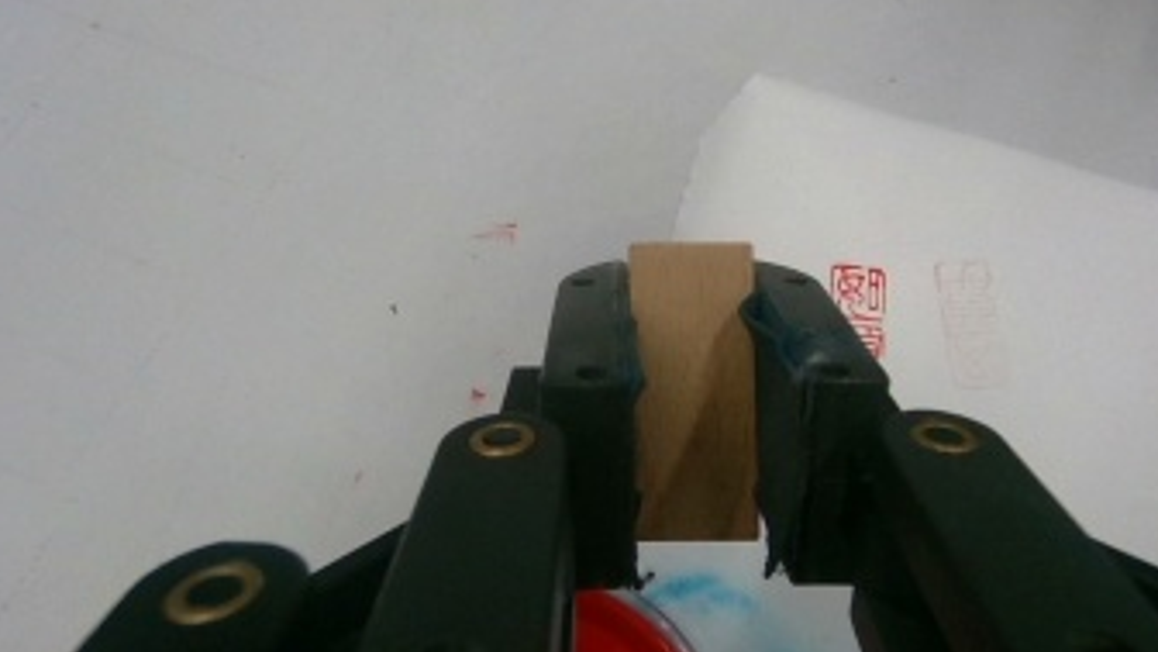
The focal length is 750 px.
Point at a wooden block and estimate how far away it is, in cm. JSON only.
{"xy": [691, 281], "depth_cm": 9.9}
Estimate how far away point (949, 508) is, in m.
0.07
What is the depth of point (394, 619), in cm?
5.5
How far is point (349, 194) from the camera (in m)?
0.20
